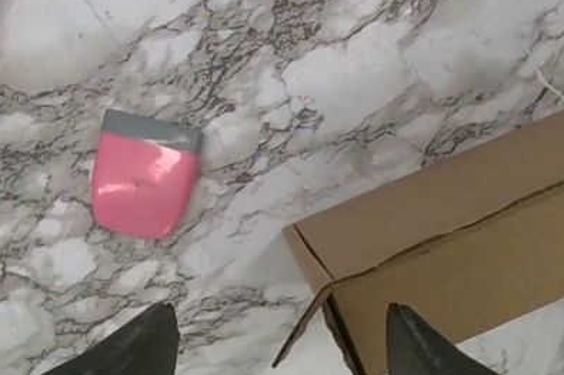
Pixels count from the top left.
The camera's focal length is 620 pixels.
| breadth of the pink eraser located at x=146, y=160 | 4 cm |
